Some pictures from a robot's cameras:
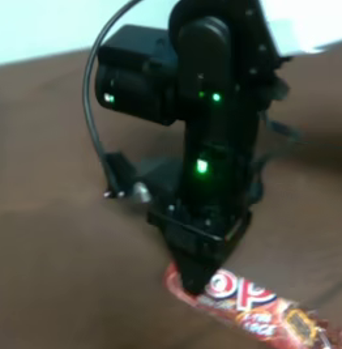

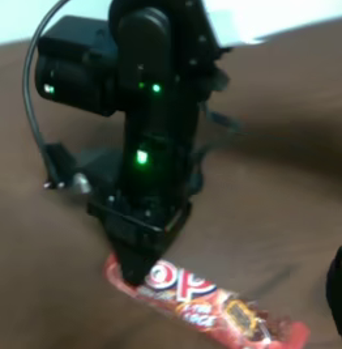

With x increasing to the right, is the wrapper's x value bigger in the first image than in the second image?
Yes
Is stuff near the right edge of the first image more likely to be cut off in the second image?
No
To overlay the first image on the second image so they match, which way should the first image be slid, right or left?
Left
